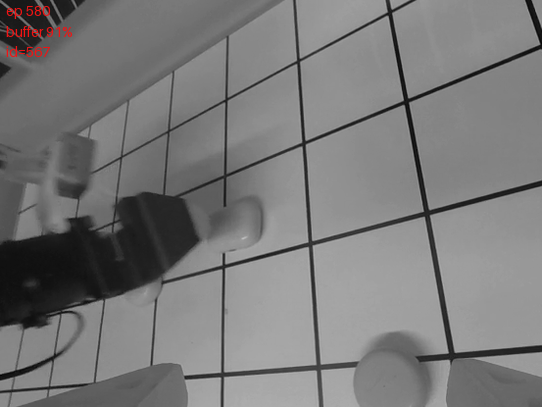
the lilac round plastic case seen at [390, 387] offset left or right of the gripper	5.1 cm to the right
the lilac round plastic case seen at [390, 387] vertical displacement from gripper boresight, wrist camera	12.3 cm down
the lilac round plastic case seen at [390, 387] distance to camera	24.8 cm
